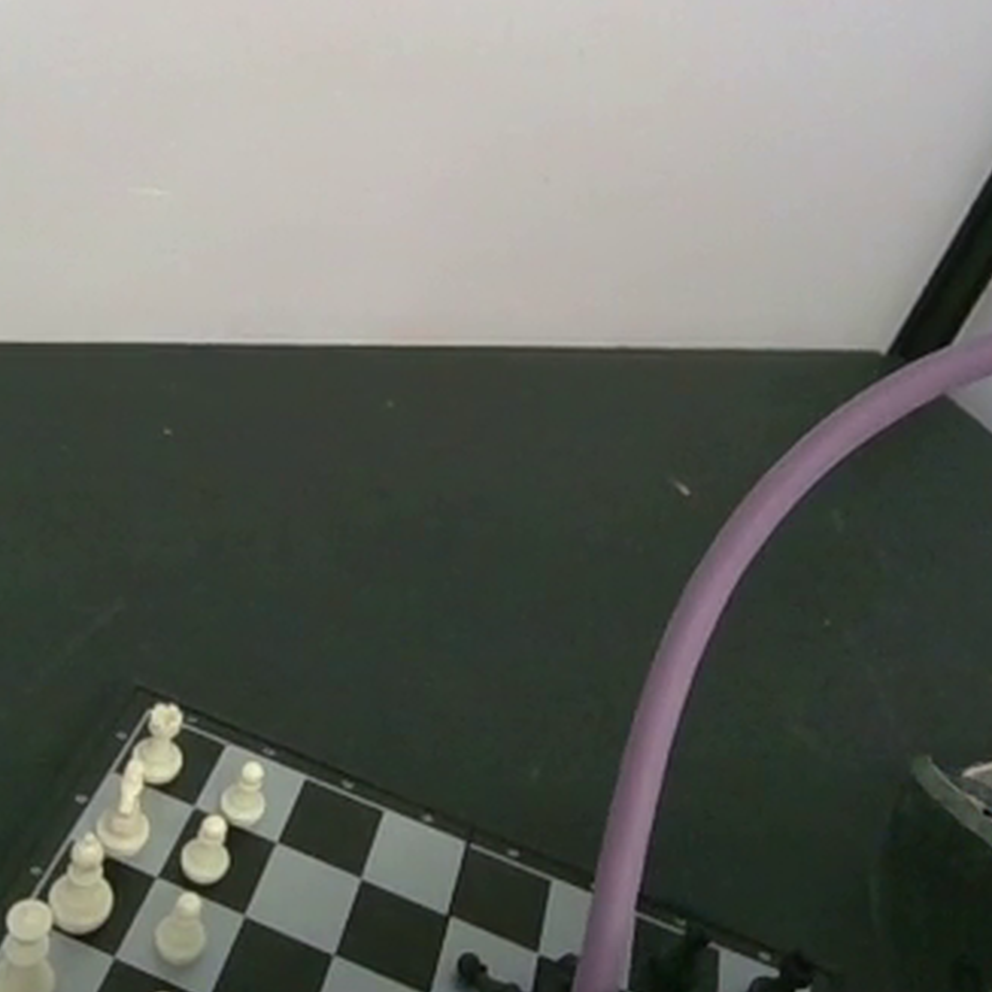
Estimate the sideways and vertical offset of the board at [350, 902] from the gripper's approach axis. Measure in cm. 0.2 cm to the right, then 24.6 cm down
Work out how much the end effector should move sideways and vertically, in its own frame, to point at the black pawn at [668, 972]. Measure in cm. 11.1 cm to the right, then 26.9 cm down
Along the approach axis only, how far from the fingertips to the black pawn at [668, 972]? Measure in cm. 21.2 cm
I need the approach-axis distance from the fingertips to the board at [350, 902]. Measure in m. 0.220 m
